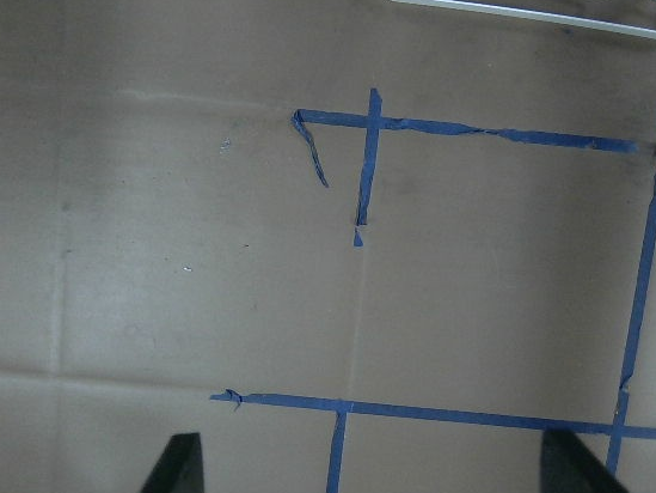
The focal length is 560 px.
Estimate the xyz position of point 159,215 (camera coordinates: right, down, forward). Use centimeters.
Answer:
(-13.9, -2.5, 45.9)

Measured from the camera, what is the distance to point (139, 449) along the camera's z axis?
484 millimetres

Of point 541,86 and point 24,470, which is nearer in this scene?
point 541,86

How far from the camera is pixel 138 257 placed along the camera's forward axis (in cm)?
46.3

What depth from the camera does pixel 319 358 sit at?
47.4 centimetres

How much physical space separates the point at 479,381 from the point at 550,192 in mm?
170

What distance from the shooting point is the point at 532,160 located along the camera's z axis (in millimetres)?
454

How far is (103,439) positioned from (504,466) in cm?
35.0

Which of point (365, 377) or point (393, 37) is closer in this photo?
point (393, 37)

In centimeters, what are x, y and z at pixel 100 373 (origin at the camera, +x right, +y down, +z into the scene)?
(-19.4, 10.9, 47.6)

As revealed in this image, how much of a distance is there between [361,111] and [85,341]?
0.988ft

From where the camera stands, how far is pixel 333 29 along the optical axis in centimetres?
44.0

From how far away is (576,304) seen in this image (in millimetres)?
469

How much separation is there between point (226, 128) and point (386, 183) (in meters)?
0.138

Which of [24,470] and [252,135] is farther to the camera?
[24,470]

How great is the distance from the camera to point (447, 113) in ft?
1.472

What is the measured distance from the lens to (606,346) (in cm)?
47.4

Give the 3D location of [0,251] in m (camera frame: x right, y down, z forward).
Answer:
(-0.273, 0.004, 0.462)

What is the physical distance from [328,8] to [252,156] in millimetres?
130

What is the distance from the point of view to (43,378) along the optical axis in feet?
1.562

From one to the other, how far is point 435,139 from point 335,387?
224 mm
